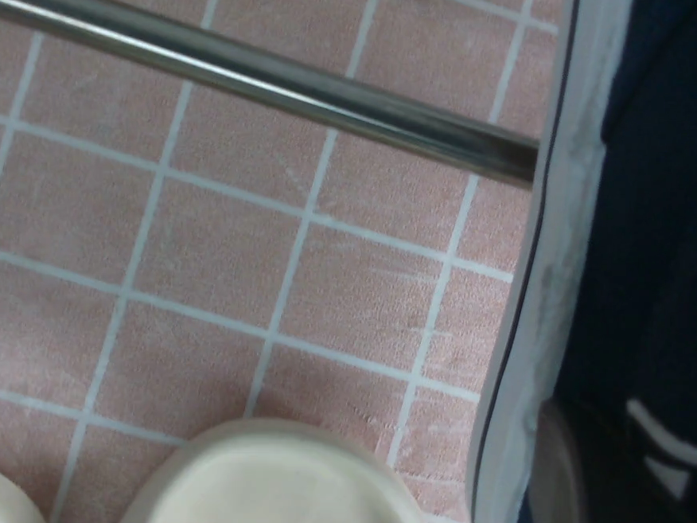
**Question:** Could you check if the point at (240, 133) is closer to the camera than 0.1 metres? Reply YES or NO.
**Answer:** NO.

**Question:** Measure how far the point at (315, 350) and the point at (361, 310) are from each other.
**Answer:** 0.020 metres.

**Question:** From the camera, how far is the rack bar seen at (231, 68)?
**Answer:** 0.160 metres.

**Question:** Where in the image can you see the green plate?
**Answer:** Not in this picture.

